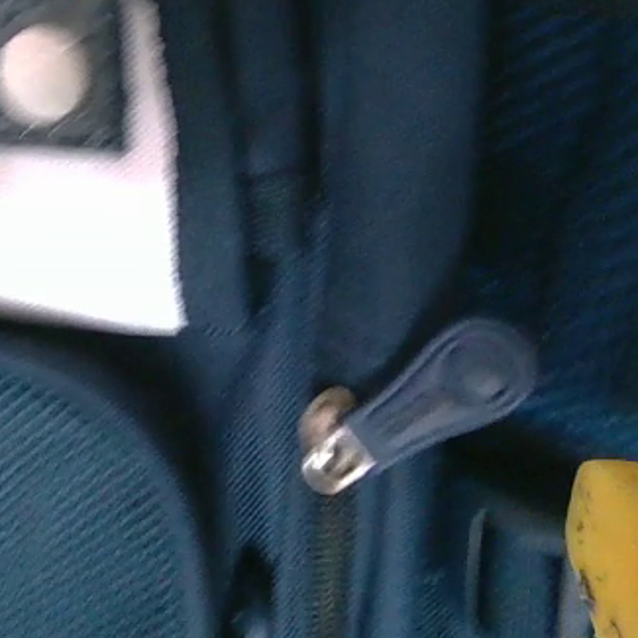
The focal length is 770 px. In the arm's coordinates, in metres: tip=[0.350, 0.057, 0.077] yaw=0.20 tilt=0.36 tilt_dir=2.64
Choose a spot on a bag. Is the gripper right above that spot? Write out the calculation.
Bag: at (214, 152)
Going straight down, the gripper lands at: (290, 414)
Gap right in the image ≈ -0.011 m
Gap up in the image ≈ 0.039 m
Image right, in the arm's axes = (cos(yaw), sin(yaw)) = (cos(0.20), sin(0.20)) = (0.980, 0.199)
Image up, in the arm's axes = (-sin(yaw), cos(yaw)) = (-0.199, 0.980)
Move = gap right × image right + gap up × image up = -0.011 × (0.980, 0.199) + 0.039 × (-0.199, 0.980) = (-0.019, 0.036) m
New position = tip + move = (0.350, 0.057) + (-0.019, 0.036) = (0.331, 0.093) m
Distance to move = √((-0.019)² + 0.036²) = 0.041 m
Lined up (within 0.02 m)? 0.041 ≥ 0.02, so no
